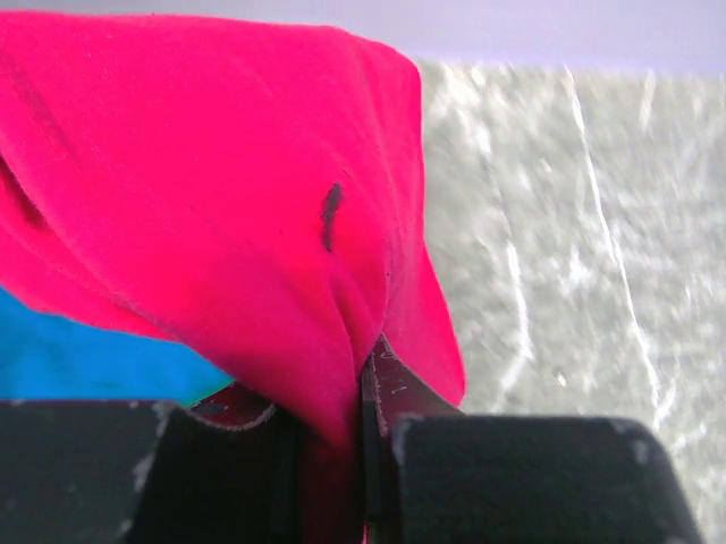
Guess how far the spot at (247,129) is from the lens.
Approx. 12 centimeters.
What's the depth of the spot at (543,58) in this frame?
Approx. 41 centimeters.
I'd like the distance from the camera to the spot at (674,325).
Approx. 41 centimeters.
How far away does the spot at (702,428) sit from the point where this was shot?
Approx. 41 centimeters.
what's the real distance the spot at (247,129) to the spot at (674,325)
Approx. 45 centimeters.
please estimate depth for the spot at (76,368)
Approx. 23 centimeters.
Figure out whether the spot at (170,151) or the spot at (724,155) is nearer the camera.
The spot at (170,151).
Tell me how far it is between the spot at (170,151) and the spot at (543,58).
Approx. 40 centimeters.
